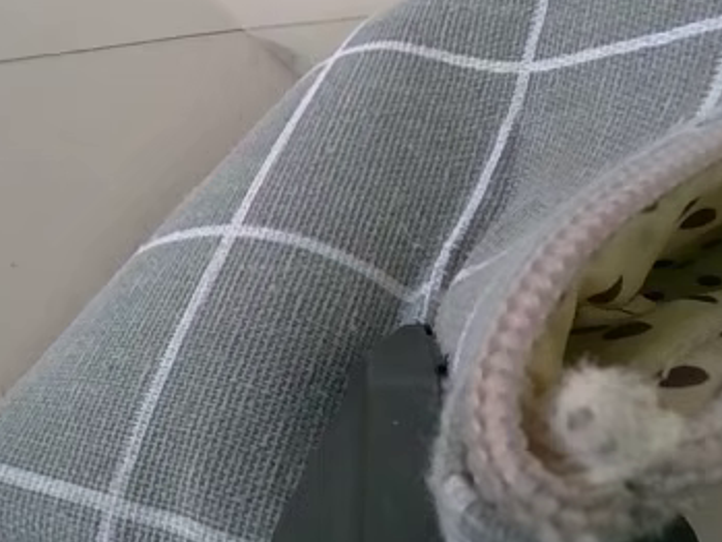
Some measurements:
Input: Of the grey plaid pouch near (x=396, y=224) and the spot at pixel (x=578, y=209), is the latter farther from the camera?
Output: no
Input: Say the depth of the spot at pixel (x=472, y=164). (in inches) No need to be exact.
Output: Maybe 5 in.
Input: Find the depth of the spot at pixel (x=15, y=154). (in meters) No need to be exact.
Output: About 0.16 m from the camera.
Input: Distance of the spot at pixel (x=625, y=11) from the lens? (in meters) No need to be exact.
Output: The depth is 0.11 m.
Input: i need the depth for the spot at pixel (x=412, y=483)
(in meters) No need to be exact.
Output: Estimated at 0.06 m.
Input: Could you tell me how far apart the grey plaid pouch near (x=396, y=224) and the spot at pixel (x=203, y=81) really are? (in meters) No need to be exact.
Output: About 0.10 m apart.
